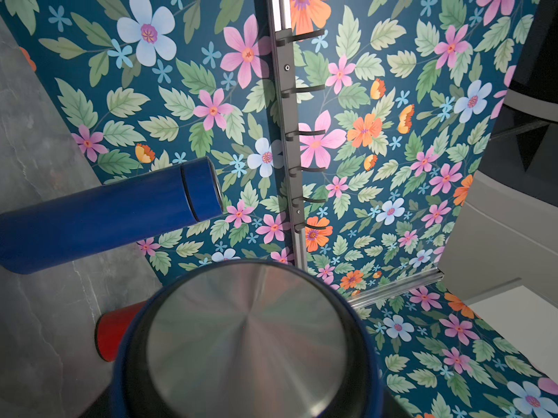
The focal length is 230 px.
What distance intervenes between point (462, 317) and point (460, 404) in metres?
0.299

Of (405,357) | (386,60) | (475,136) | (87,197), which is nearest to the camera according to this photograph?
(87,197)

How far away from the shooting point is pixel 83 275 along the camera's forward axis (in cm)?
30.1

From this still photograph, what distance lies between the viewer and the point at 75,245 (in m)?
0.210

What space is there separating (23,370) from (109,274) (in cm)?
18.4

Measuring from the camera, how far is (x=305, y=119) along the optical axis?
0.517 metres

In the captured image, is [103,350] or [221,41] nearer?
[103,350]

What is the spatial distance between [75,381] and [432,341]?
1009mm

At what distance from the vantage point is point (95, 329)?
29.7 centimetres

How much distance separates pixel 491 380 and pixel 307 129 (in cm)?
88.9

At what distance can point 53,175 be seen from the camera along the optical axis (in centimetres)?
29.1

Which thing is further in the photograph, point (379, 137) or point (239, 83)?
point (379, 137)

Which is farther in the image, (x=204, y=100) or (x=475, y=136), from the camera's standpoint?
(x=475, y=136)

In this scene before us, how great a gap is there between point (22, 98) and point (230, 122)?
313mm

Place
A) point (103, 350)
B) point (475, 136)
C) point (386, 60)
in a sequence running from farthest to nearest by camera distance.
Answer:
point (475, 136) > point (386, 60) > point (103, 350)

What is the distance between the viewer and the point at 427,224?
852mm

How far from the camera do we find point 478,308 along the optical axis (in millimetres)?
1019

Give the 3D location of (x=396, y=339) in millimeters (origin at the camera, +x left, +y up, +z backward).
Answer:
(-403, -430, -876)

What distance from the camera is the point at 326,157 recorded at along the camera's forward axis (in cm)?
58.3

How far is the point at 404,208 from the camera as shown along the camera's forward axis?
0.767 metres

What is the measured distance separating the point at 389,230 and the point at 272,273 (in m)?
0.797

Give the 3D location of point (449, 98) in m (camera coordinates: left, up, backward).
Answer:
(-0.393, 0.245, -0.605)

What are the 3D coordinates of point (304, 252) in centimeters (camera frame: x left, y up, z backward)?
(-6.6, -11.7, -67.7)
